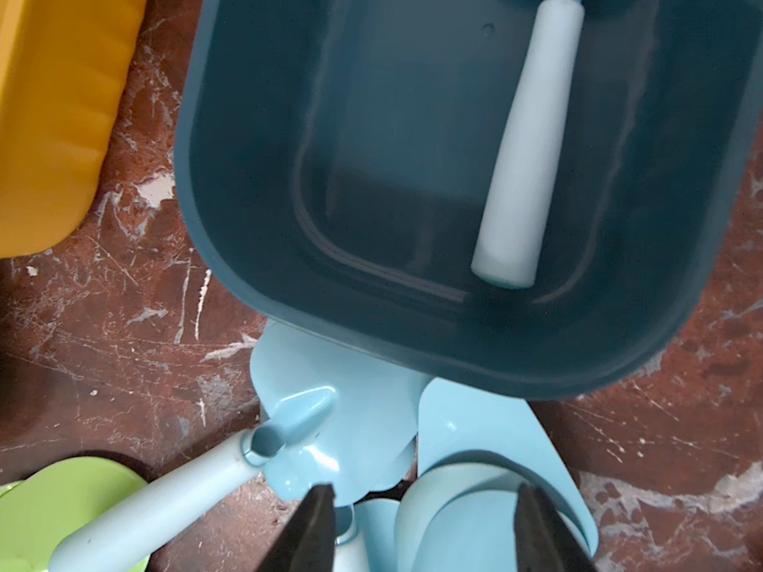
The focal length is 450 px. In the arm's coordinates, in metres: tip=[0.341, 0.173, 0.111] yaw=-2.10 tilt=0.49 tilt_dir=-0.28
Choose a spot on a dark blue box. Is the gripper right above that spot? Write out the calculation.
Dark blue box: pixel (226, 124)
Where the gripper would land: (453, 388)
Gap right in the image ≈ -0.077 m
Gap up in the image ≈ 0.092 m
Image right, in the arm's axes = (cos(yaw), sin(yaw)) = (cos(-2.10), sin(-2.10)) = (-0.505, -0.863)
Image up, in the arm's axes = (-sin(yaw), cos(yaw)) = (0.863, -0.505)
Move = gap right × image right + gap up × image up = -0.077 × (-0.505, -0.863) + 0.092 × (0.863, -0.505) = (0.118, 0.020) m
New position = tip + move = (0.341, 0.173) + (0.118, 0.020) = (0.459, 0.193) m
Distance to move = √(0.118² + 0.020²) = 0.120 m
Lined up (within 0.02 m)? 0.120 ≥ 0.02, so no
